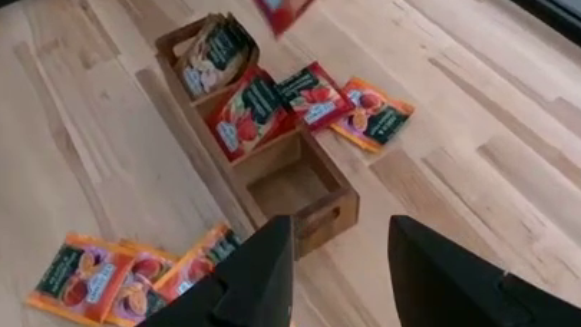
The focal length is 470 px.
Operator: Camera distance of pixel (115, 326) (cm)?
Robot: 37.1 cm
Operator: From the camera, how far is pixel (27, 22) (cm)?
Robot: 58.6 cm
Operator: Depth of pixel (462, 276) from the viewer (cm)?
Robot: 7.2 cm
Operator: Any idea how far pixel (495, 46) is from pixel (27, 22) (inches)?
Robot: 22.1 in
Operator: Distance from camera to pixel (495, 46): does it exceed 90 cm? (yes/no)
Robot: no
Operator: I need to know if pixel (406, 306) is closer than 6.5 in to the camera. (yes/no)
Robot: yes
